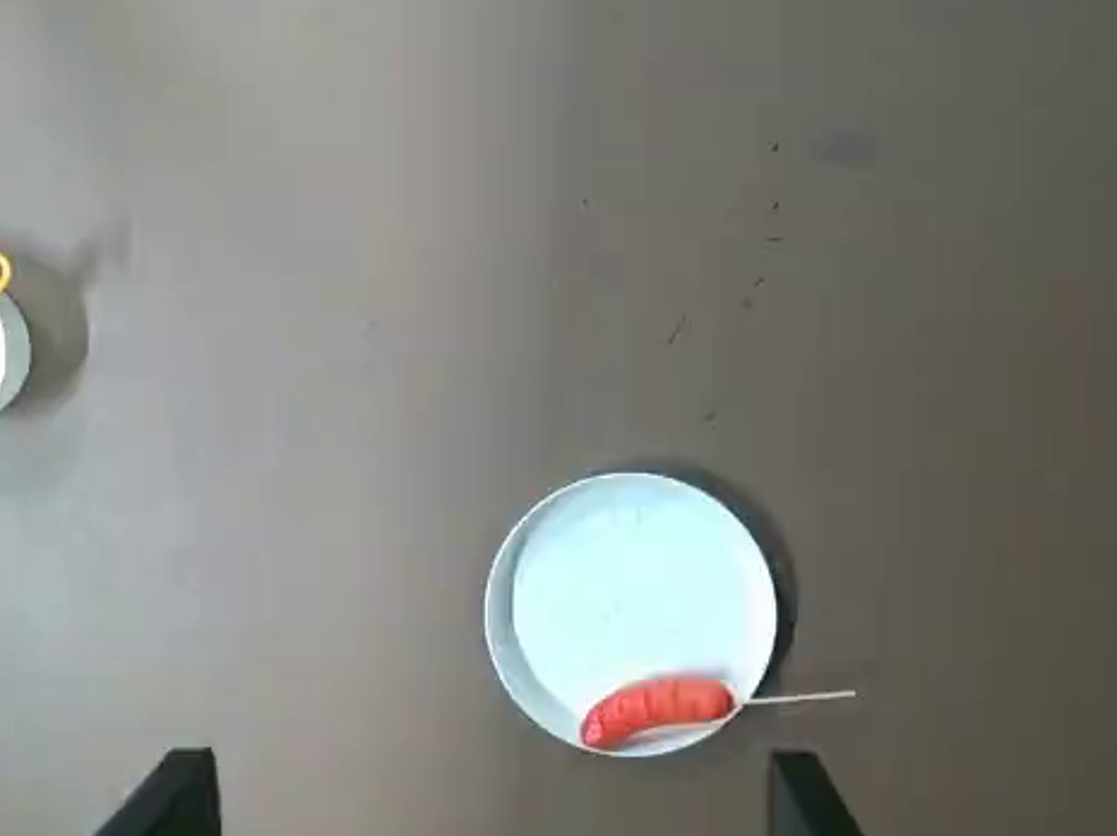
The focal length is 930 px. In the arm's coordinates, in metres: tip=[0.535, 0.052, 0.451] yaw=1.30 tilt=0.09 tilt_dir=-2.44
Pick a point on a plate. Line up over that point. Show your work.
Plate: at (635, 575)
Going straight down, the gripper lands at: (590, 471)
Offset right in the image ≈ 0.029 m
Offset up in the image ≈ -0.067 m
Image right, in the arm's axes = (cos(yaw), sin(yaw)) = (cos(1.30), sin(1.30)) = (0.267, 0.964)
Image up, in the arm's axes = (-sin(yaw), cos(yaw)) = (-0.964, 0.267)
Move = offset right · image right + offset up · image up = 0.029 · (0.267, 0.964) + (-0.067) · (-0.964, 0.267) = (0.072, 0.010) m
Goal = tip + move = (0.535, 0.052) + (0.072, 0.010) = (0.607, 0.062) m
Distance to move = √(0.072² + 0.010²) = 0.073 m
Lined up already (within 0.02 m)? 0.073 ≥ 0.02, so no
